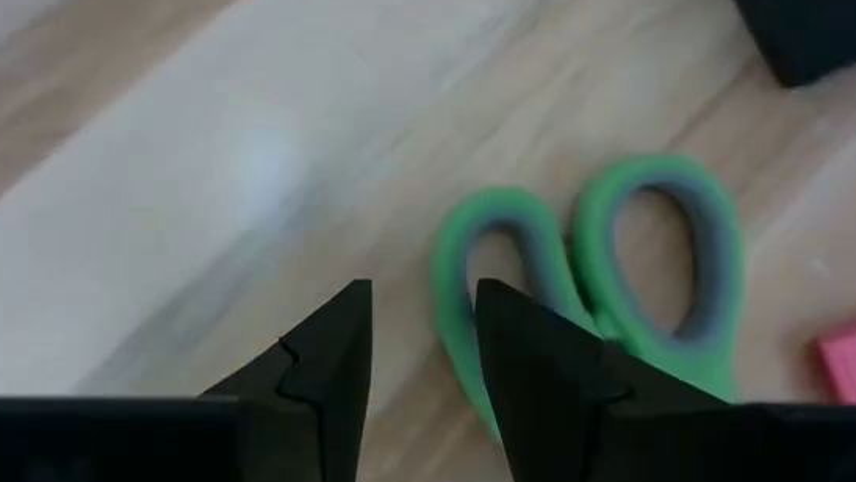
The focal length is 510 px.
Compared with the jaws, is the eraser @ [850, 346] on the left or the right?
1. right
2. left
1. right
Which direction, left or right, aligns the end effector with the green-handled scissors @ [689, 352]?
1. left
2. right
2. right
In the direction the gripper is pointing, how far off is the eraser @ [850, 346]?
0.010m
